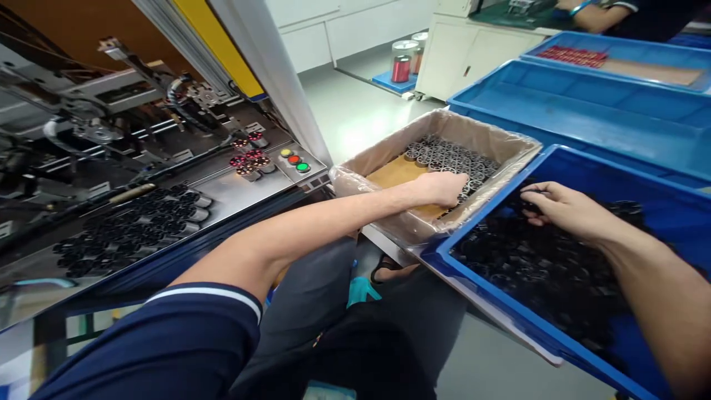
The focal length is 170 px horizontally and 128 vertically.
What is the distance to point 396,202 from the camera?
0.24 metres

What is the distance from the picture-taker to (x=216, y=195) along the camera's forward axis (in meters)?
0.41

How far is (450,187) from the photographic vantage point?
283 mm

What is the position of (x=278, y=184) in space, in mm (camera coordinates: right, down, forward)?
(-195, -54, 420)

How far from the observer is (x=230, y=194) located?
0.41 metres

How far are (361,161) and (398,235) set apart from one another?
0.22m

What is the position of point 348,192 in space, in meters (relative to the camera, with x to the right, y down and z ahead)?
(-0.019, -0.022, 0.337)

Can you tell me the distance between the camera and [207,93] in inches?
12.02

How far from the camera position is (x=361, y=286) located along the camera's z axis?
2.705 ft

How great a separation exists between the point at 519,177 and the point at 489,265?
0.22 meters

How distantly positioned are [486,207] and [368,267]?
0.98 meters

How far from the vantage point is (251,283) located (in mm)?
165

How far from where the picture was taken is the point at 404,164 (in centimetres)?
47.6

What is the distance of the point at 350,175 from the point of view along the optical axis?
1.087 ft

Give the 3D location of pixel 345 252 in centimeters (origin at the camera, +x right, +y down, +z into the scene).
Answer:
(-3.1, 16.0, 41.0)

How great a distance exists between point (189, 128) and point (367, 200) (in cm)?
55.3
